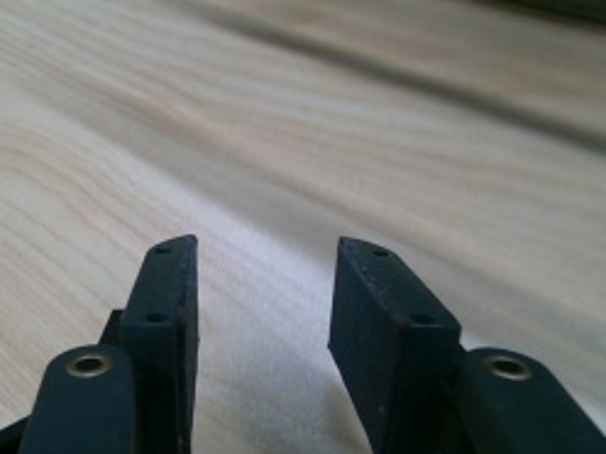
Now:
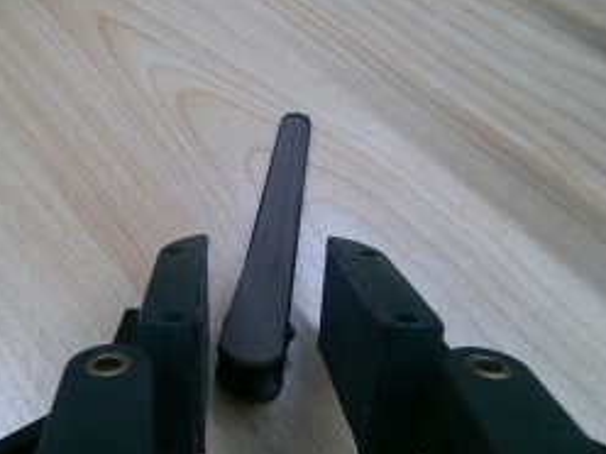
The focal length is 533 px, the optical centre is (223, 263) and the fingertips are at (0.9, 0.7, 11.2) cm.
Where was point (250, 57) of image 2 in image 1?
out of view
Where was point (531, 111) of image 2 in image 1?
[152, 72]
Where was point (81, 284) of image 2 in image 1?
out of view
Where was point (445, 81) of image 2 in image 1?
[96, 68]
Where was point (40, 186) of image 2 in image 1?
out of view
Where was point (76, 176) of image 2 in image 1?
out of view
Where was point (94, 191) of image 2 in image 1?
out of view
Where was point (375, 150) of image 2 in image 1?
[37, 125]
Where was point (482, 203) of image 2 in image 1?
[103, 140]
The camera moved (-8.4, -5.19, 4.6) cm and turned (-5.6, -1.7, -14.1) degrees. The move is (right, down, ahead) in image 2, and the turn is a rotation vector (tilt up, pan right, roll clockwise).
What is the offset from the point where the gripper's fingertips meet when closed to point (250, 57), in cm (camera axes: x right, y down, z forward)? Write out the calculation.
Match in image 1: out of view, so can't triangulate
Depth ≈ 15.9 cm
Right of the camera = (x − centre x) × depth / focal length = (250 − 223) × 15.9 / 533 = 0.8 cm
Down from the camera = (y − centre y) × depth / focal length = (57 − 263) × 15.9 / 533 = -6.1 cm
From the fingertips = (right, down, depth) − fingertips = (0.8, -6.1, 15.9) − (0.9, 0.7, 11.2) = (-0.1, -6.8, 4.7) cm
Between the fingers? no
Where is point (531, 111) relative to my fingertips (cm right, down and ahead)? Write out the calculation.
Match in image 1: (152, 72)
Lens distortion: small
Corrected for the turn = (152, 72) rotated by (5.6, 1.7, 14.1) degrees = (222, 2)
Disparity in x = 222 − 531 = -309 px
Pixels from centre = 222 − 223 = -1 px
Depth = (focal length × move right − pixels from centre × move ahead) / disparity = (533 × (-8.4) − (-1) × 4.6) / (-309) = (-4477.2 − (-4.6)) / (-309) = -4472.6 / (-309) = 14.5 cm
Right of the camera = (x − centre x) × depth / focal length = (531 − 223) × 14.5 / 533 = 8.4 cm
Down from the camera = (y − centre y) × depth / focal length = (111 − 263) × 14.5 / 533 = -4.1 cm
From the fingertips = (right, down, depth) − fingertips = (8.4, -4.1, 14.5) − (0.9, 0.7, 11.2) = (7.5, -4.8, 3.3) cm
Between the fingers? no
